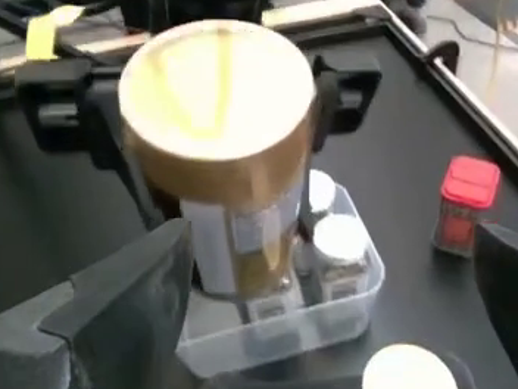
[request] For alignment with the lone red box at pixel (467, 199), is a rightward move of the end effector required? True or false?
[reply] true
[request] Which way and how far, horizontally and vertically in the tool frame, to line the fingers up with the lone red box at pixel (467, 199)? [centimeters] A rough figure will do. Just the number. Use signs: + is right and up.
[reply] 16, -14
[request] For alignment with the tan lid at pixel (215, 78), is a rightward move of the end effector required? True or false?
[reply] false
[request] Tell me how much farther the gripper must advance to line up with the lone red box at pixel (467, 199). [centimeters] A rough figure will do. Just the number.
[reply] 32
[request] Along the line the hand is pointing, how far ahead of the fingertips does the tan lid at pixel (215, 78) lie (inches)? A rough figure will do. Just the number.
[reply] 2
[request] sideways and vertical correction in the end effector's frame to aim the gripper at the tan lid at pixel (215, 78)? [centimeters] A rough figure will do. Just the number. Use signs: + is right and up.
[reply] -3, 3
